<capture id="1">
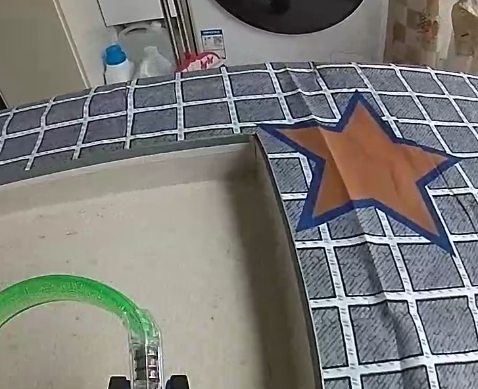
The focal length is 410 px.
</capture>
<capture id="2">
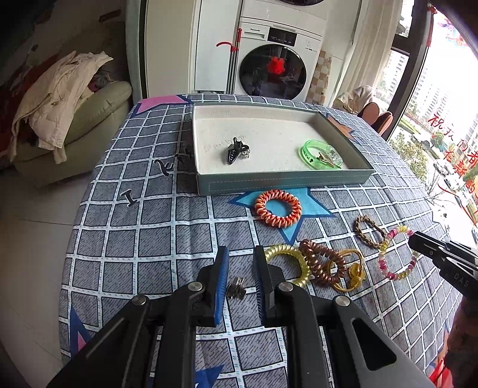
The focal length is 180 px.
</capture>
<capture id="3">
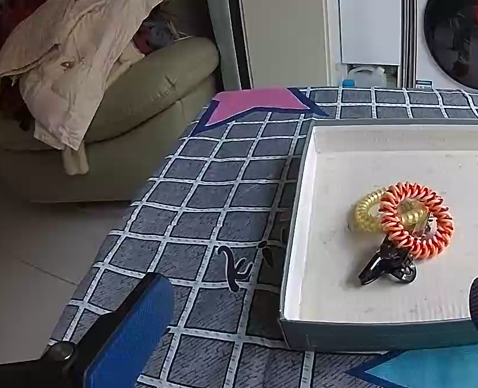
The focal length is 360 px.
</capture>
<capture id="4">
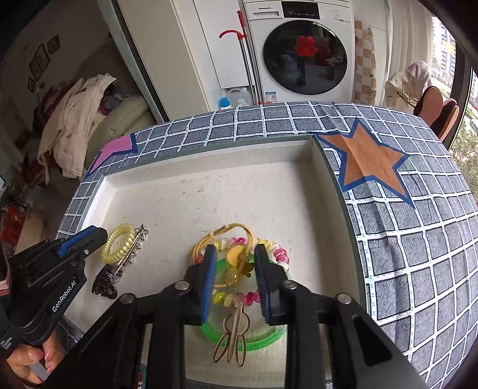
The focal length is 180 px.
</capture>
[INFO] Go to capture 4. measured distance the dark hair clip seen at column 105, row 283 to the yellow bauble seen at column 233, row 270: 142 millimeters
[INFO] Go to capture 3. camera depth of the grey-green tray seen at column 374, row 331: 157 millimeters
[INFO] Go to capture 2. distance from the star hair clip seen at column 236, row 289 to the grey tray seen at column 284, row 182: 142 millimeters
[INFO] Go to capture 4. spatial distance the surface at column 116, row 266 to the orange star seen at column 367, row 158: 313 millimeters
